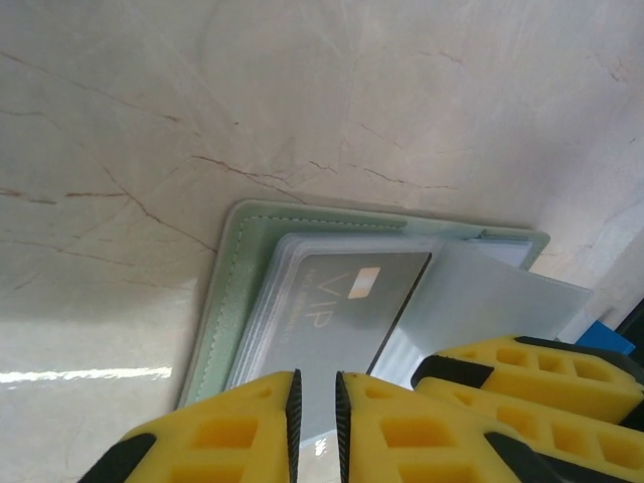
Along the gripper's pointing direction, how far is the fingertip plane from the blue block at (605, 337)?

Approx. 8.4in

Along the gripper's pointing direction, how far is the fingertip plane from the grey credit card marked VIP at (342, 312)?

Approx. 1.2in

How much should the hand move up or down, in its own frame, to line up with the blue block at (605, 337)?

Down: 6.4in

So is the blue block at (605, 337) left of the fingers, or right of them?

Right

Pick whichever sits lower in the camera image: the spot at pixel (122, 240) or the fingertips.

The fingertips

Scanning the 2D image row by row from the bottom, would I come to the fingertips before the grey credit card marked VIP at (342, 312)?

Yes

